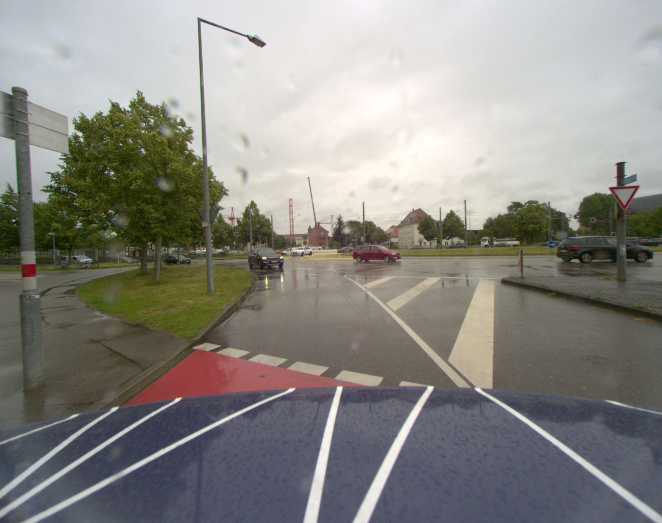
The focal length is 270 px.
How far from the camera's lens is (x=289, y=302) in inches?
340

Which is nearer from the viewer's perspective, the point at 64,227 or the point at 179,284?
the point at 179,284

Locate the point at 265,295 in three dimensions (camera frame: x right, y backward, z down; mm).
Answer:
(-2413, -10129, 1240)

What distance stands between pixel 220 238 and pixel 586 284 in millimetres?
78126

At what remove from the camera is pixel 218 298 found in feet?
30.0

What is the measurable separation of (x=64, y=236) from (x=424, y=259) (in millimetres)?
50417

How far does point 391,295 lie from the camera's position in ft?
29.3

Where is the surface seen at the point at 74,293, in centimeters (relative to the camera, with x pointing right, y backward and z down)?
(-1146, -1254, 142)

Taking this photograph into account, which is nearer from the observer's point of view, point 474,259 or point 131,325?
point 131,325

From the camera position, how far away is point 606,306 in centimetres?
559

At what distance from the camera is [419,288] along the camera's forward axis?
9.95m

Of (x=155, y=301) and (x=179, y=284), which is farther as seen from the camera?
(x=179, y=284)

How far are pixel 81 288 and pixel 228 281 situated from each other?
747 cm

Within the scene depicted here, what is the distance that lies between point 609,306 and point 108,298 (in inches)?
595

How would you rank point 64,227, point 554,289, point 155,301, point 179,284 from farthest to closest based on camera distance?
point 64,227
point 179,284
point 155,301
point 554,289

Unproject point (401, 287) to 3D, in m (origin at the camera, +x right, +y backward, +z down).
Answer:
(2.75, -10.35, 0.99)

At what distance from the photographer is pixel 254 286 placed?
12.7 m

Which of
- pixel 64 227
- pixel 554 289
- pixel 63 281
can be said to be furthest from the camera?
pixel 64 227

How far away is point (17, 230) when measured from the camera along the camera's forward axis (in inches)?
1687

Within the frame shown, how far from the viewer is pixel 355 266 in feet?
67.5

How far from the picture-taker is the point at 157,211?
12.8 metres

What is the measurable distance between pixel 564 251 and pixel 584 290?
10.1 m

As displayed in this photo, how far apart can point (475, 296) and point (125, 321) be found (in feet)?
30.7
